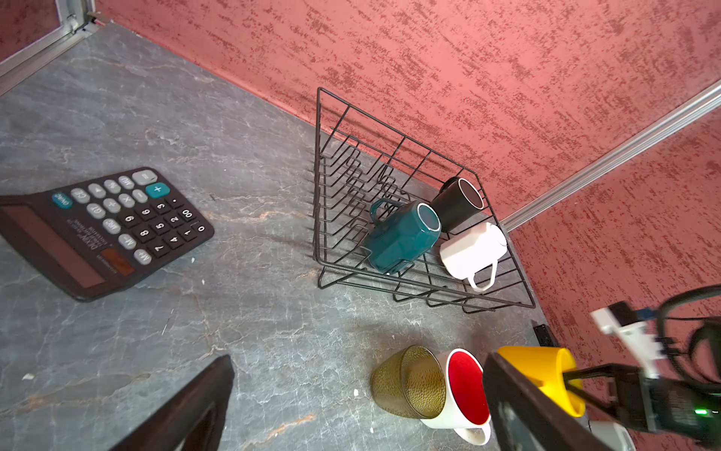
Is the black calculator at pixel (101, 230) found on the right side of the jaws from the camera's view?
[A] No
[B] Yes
A
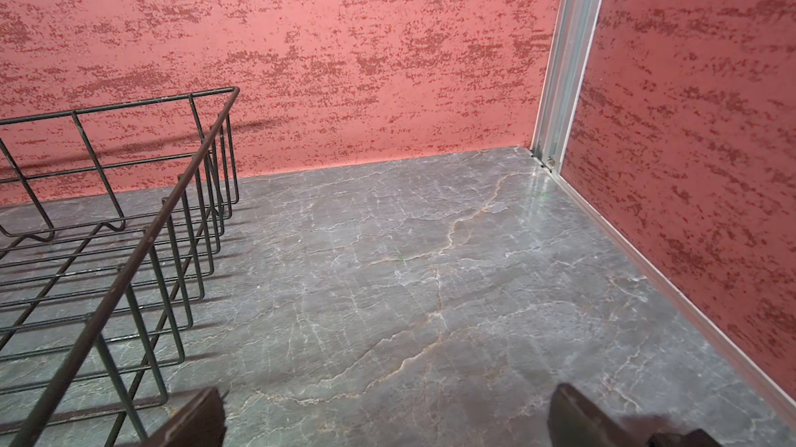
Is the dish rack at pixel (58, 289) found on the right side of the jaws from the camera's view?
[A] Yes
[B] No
B
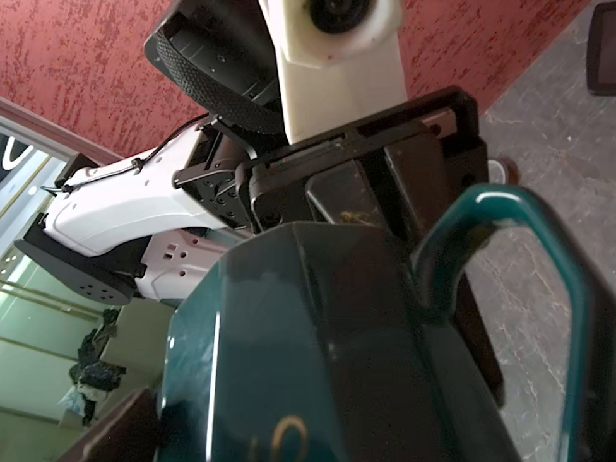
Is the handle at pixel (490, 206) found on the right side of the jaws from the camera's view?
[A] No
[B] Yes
B
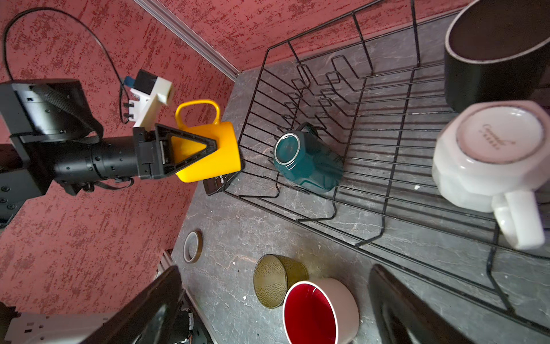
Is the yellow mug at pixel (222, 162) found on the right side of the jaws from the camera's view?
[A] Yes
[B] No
B
